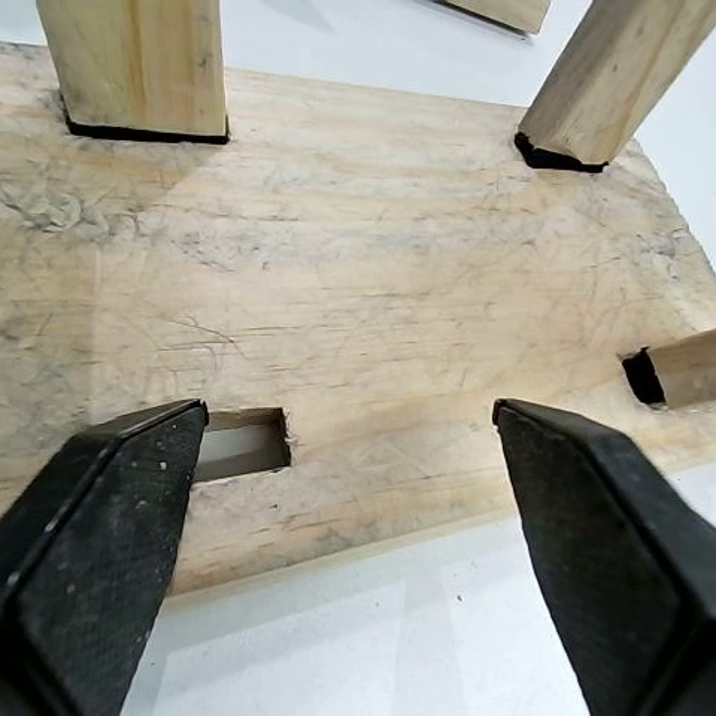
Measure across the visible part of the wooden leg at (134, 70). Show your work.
Physical size: about 4.1 cm
Endpoints: (57, 70), (223, 70)
Size in the image = 223 - 57 = 166 px
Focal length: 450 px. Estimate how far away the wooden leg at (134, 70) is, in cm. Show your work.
Depth = focal length * physical size / size in the image = 450 * 4.1 / 166 = 11.1 cm
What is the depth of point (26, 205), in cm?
11.3
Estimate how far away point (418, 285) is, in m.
0.135
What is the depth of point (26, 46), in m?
0.135
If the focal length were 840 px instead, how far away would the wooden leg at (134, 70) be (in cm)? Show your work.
Depth = focal length * physical size / size in the image = 840 * 4.1 / 166 = 20.7 cm
